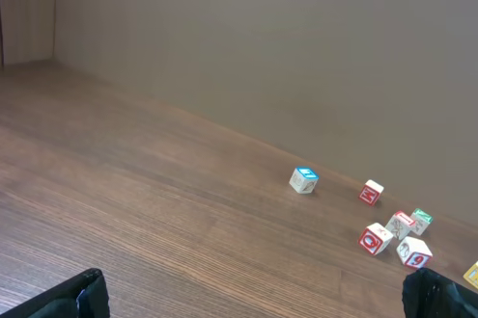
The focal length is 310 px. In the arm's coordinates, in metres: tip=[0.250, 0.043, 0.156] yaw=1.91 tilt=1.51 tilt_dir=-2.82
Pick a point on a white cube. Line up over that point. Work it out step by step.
White cube: pixel (304, 178)
Spot straight below the gripper: below the image
Gap right in the image ≈ 0.120 m
Gap up in the image ≈ 0.361 m
Image right, in the arm's axes = (cos(yaw), sin(yaw)) = (cos(1.91), sin(1.91)) = (-0.333, 0.943)
Image up, in the arm's axes = (-sin(yaw), cos(yaw)) = (-0.943, -0.333)
Move = gap right × image right + gap up × image up = 0.120 × (-0.333, 0.943) + 0.361 × (-0.943, -0.333) = (-0.380, -0.007) m
New position = tip + move = (0.250, 0.043) + (-0.380, -0.007) = (-0.130, 0.036) m
Length of the move = √((-0.380)² + (-0.007)²) = 0.380 m
Lined up before the move (within 0.02 m)? 0.380 ≥ 0.02, so no
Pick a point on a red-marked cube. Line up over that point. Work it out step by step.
Red-marked cube: pixel (375, 239)
Spot straight below the gripper: below the image
Gap right in the image ≈ 0.214 m
Gap up in the image ≈ 0.260 m
Image right, in the arm's axes = (cos(yaw), sin(yaw)) = (cos(1.91), sin(1.91)) = (-0.333, 0.943)
Image up, in the arm's axes = (-sin(yaw), cos(yaw)) = (-0.943, -0.333)
Move = gap right × image right + gap up × image up = 0.214 × (-0.333, 0.943) + 0.260 × (-0.943, -0.333) = (-0.316, 0.115) m
New position = tip + move = (0.250, 0.043) + (-0.316, 0.115) = (-0.066, 0.158) m
Length of the move = √((-0.316)² + 0.115²) = 0.336 m
Lined up before the move (within 0.02 m)? 0.336 ≥ 0.02, so no
